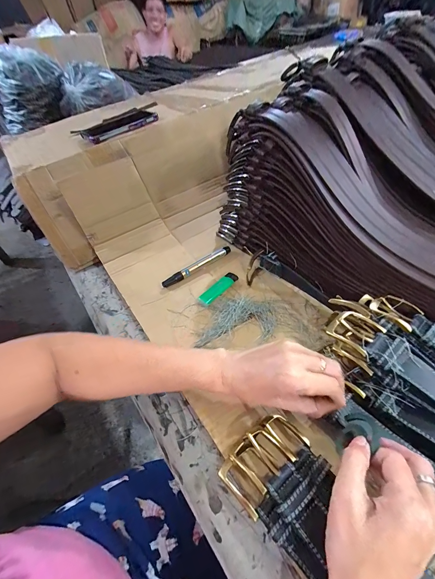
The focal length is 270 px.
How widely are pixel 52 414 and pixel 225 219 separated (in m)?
1.126

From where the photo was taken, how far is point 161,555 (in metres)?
0.313

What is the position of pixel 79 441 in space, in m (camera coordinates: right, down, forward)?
(-0.550, 0.606, 1.088)

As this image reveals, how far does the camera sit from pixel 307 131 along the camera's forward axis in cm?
42.1

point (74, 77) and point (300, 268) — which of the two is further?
point (74, 77)

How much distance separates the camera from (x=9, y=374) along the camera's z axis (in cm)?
26.2

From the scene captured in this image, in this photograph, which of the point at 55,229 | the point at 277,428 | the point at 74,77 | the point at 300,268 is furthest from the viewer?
the point at 74,77

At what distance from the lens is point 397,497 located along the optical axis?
0.197 metres

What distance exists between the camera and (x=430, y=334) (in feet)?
1.055

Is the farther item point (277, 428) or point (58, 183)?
point (58, 183)

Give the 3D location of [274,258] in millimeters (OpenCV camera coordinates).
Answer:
(95, -51, 454)

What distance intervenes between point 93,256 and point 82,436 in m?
0.906

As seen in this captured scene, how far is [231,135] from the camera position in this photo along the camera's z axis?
1.468 ft

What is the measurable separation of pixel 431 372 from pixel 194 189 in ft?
1.762

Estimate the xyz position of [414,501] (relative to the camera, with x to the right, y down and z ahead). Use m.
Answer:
(0.140, 0.150, 0.194)

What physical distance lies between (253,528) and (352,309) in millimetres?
264

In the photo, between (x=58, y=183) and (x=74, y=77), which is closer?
(x=58, y=183)

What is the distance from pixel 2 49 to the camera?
0.935 meters

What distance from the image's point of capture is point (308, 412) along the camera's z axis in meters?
0.284

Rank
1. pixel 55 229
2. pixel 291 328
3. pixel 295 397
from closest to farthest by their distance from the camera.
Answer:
pixel 295 397
pixel 291 328
pixel 55 229

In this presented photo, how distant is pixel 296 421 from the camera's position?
0.316m

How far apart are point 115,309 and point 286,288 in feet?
0.950

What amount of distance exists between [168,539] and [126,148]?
26.17 inches
